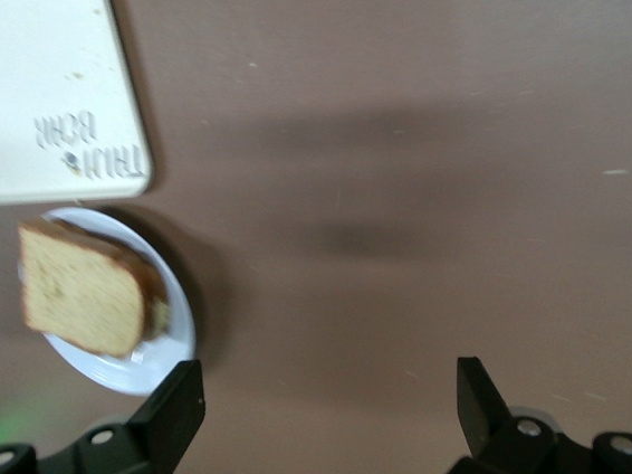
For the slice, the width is 5.8 inches.
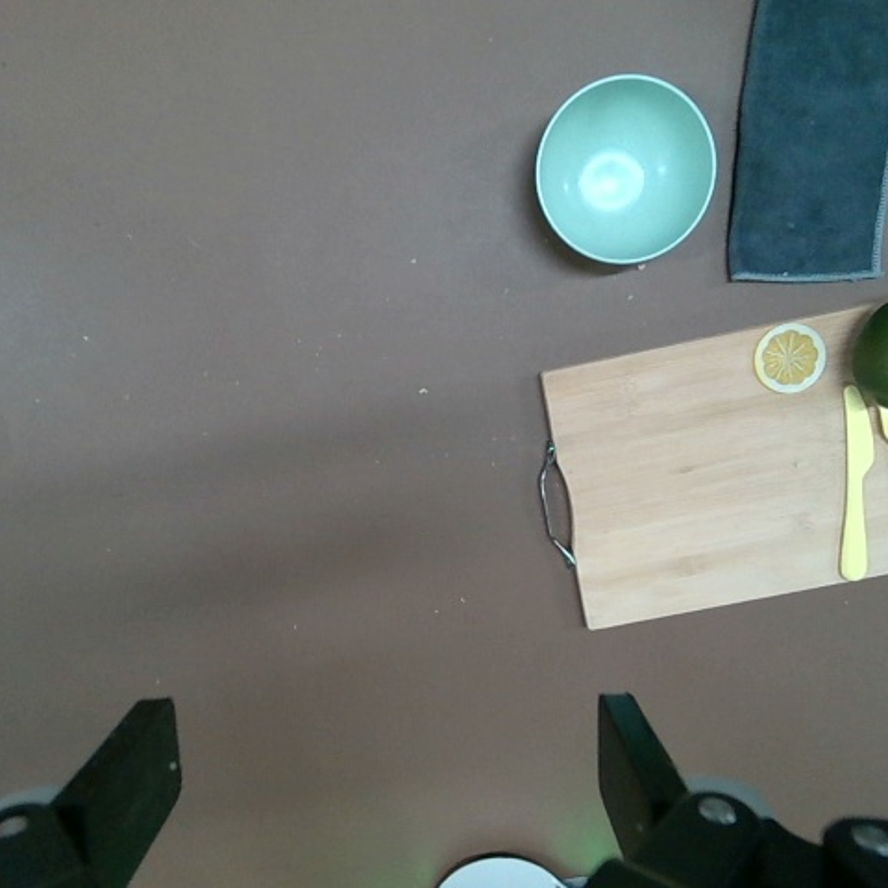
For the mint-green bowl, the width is 5.2 inches.
